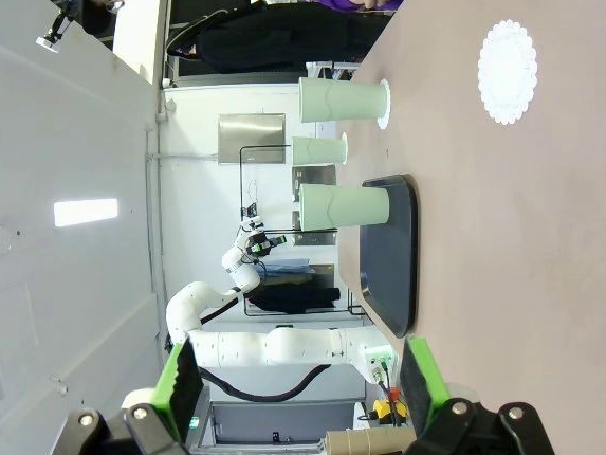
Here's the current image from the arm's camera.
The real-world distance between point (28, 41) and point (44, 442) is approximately 99.2 in.
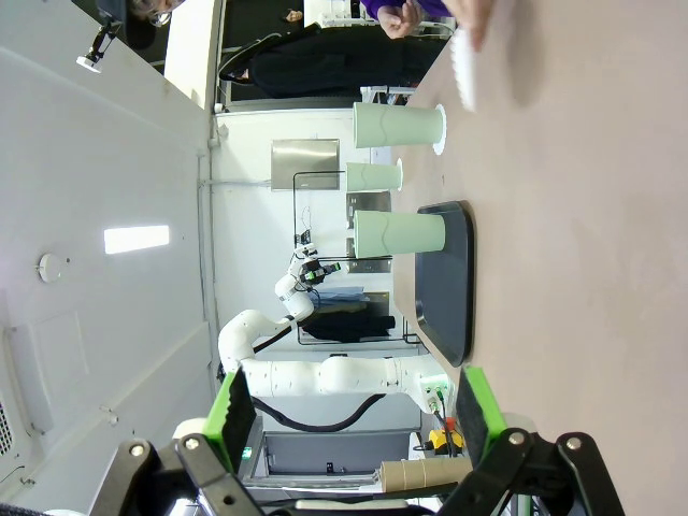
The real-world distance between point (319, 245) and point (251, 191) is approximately 39.5 in.
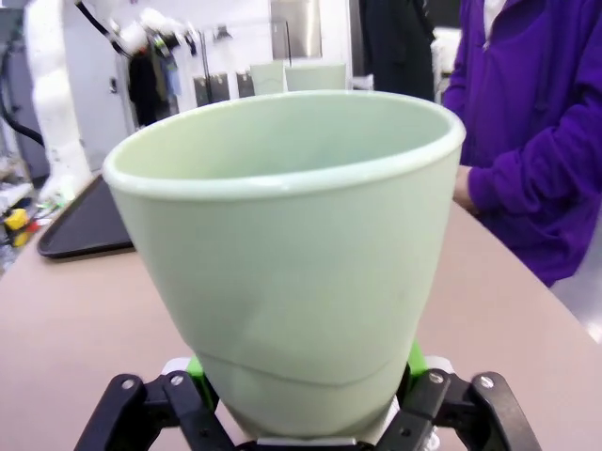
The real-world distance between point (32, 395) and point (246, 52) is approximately 159.6 in.
